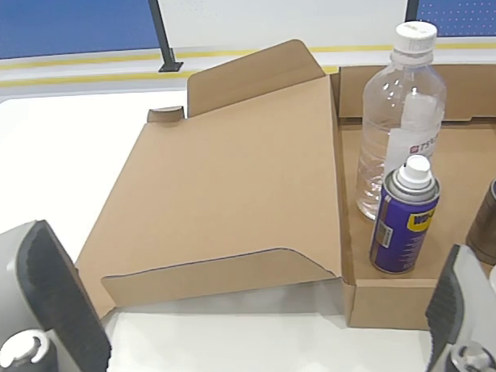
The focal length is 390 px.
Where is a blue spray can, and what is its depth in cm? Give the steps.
Pixel: (410, 193)
Opposite edges: (378, 208), (430, 219)
Apparent size = √((430 − 378)² + (219 − 208)²) = 53 px
True size ≈ 4.0 cm
Distance from the camera = focal length × true size ÷ apparent size = 390 × 4.0 ÷ 53 = 29.4 cm
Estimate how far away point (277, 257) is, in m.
0.27
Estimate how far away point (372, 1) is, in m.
2.15
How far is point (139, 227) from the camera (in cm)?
41.5
